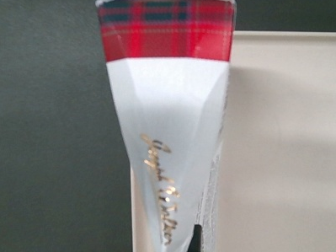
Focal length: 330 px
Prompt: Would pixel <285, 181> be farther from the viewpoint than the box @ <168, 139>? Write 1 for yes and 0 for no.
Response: 1

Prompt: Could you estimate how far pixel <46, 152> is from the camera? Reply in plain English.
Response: Depth: 11.2 inches.

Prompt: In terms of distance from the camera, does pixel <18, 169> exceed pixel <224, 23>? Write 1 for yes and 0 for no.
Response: 1

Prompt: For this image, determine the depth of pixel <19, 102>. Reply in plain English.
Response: 11.1 inches.

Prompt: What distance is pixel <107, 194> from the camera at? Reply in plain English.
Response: It's roughly 11.2 inches from the lens.

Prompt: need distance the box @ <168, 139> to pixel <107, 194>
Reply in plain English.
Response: Close to 7.9 inches.

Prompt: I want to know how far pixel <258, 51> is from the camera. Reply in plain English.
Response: Close to 10.3 inches.

